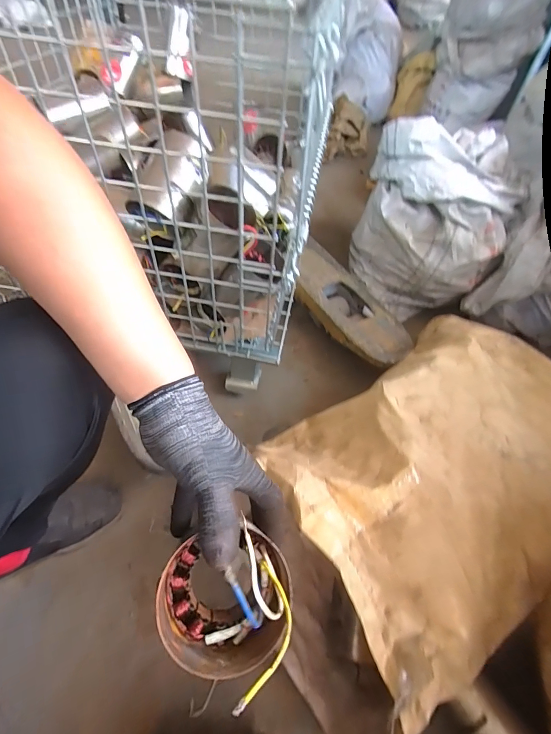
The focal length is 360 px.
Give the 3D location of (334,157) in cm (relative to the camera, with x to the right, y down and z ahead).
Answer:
(28.5, -101.6, 173.0)

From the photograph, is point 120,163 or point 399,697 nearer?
point 399,697

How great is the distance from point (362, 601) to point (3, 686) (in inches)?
21.79

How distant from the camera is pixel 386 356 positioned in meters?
0.812

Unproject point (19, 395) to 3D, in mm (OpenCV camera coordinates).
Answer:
(-226, 25, 316)

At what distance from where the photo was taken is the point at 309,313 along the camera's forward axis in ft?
3.151

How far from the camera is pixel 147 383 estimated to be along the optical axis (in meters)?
0.279

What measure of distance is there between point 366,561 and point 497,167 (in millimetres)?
1035

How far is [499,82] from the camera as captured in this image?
5.166 ft

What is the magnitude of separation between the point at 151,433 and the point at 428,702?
14.50 inches

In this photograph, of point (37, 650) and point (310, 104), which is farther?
point (37, 650)

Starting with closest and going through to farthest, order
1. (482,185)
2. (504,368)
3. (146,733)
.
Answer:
(146,733) → (504,368) → (482,185)

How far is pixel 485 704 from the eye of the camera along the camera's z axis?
0.460m

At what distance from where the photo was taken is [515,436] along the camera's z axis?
1.669 feet

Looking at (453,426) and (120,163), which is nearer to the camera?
(453,426)

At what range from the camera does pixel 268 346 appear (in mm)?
754

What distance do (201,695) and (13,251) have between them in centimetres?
61.3

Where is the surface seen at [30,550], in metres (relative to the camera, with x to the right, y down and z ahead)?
(-0.391, 0.293, 0.570)

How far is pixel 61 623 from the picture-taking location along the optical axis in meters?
0.551

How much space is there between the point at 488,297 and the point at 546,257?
0.456 feet

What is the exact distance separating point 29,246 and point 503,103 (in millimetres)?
2200

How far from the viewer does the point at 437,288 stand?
2.987 feet

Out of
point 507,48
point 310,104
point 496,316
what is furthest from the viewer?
point 507,48
